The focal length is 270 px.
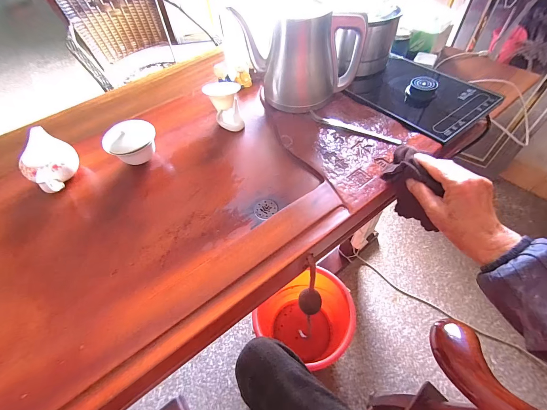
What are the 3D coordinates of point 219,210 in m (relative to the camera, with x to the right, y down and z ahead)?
(-0.084, 0.008, 0.416)

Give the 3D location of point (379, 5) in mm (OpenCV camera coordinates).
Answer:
(532, -1003, 1353)

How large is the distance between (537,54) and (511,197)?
0.69 meters

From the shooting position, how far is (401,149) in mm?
404

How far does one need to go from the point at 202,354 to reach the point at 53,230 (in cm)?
79.0

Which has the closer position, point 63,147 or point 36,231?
point 36,231

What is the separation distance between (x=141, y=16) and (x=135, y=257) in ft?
4.42

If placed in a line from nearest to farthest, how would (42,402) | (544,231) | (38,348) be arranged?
(42,402) → (38,348) → (544,231)

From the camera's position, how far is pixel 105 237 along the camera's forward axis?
0.40 m

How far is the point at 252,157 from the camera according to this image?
0.48 metres

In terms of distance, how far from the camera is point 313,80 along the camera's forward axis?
0.51 metres

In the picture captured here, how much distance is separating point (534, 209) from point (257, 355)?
1.60 meters

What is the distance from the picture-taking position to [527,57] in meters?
1.04

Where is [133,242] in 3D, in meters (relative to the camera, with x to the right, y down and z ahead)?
(-0.202, 0.055, 0.390)

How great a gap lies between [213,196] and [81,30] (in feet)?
3.90

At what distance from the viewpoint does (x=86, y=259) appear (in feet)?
1.25

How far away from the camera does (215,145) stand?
0.50 m

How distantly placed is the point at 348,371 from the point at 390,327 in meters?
0.23

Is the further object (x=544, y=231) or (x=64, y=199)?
(x=544, y=231)

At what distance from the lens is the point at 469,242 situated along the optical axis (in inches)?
12.51

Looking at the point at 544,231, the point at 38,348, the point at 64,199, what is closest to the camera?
the point at 38,348

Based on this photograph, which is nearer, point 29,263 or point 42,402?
point 42,402

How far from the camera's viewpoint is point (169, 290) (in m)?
0.34
